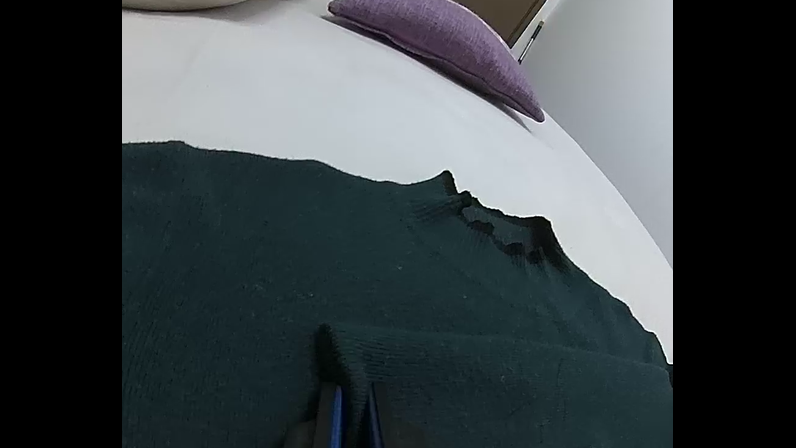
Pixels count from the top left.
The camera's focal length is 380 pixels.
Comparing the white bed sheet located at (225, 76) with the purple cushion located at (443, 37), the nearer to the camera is the white bed sheet.
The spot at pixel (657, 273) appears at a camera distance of 47.5 cm.
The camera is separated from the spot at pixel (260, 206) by 13.8 cm.
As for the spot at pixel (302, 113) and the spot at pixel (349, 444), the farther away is the spot at pixel (302, 113).
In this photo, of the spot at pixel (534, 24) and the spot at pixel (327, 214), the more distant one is the spot at pixel (534, 24).
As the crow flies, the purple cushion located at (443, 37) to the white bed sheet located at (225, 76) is 43.1 cm.
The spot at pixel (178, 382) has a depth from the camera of 7.9 cm.
